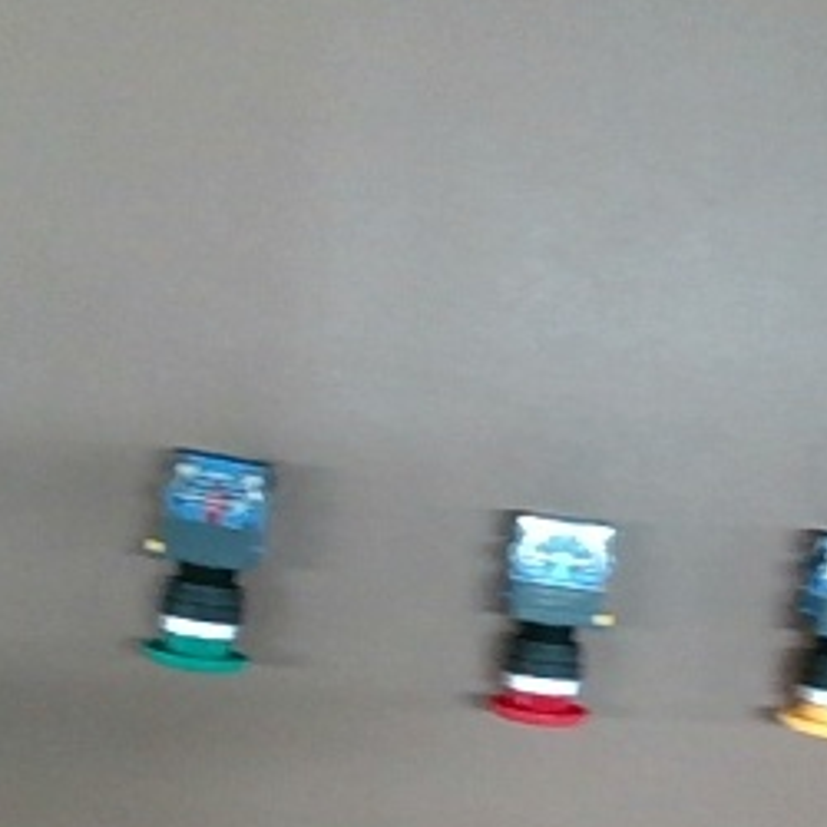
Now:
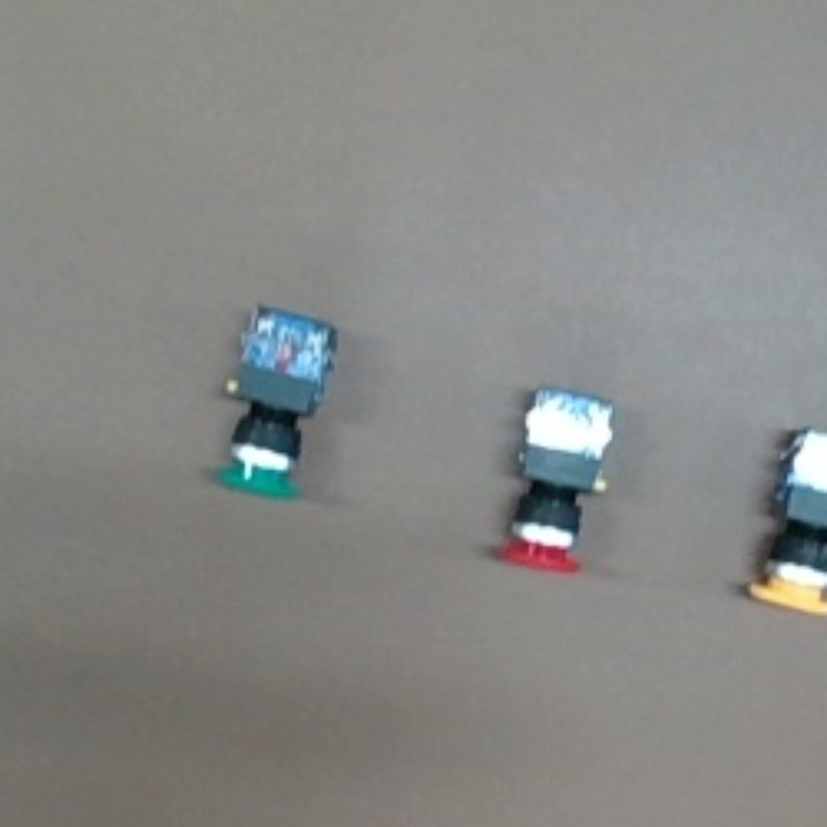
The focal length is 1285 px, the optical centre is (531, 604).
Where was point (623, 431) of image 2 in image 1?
[622, 550]
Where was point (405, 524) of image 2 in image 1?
[375, 680]
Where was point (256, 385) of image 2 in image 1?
[184, 543]
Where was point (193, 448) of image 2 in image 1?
[113, 617]
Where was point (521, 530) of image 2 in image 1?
[513, 681]
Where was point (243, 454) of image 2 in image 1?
[175, 626]
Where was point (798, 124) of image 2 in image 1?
[795, 176]
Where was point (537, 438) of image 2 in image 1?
[523, 574]
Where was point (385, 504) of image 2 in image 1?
[349, 659]
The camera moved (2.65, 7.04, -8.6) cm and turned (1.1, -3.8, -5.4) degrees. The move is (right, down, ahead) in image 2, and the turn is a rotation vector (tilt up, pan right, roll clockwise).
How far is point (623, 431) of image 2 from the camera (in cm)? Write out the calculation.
Same point in image 1: (622, 550)
Lens distortion: small
With the camera's turn undone = (622, 550) rotated by (-1.1, 3.8, 5.4) degrees = (712, 587)
Disparity in y = 587 - 431 = 156 px
Pixels from centre = 587 - 604 = -17 px
Depth = (focal length * move down - pixels from centre * move ahead) / disparity = (1285 * 7.04 - (-17) * (-8.6)) / 156 = (9046.4 - 146.2) / 156 = 8900.2 / 156 = 57.1 cm
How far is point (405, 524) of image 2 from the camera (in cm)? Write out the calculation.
Same point in image 1: (375, 680)
Lens distortion: small
With the camera's turn undone = (375, 680) rotated by (-1.1, 3.8, 5.4) degrees = (453, 693)
Disparity in y = 693 - 524 = 169 px
Pixels from centre = 693 - 604 = 89 px
Depth = (focal length * move down - pixels from centre * move ahead) / disparity = (1285 * 7.04 - 89 * (-8.6)) / 169 = (9046.4 - (-765.4)) / 169 = 9811.8 / 169 = 58.1 cm
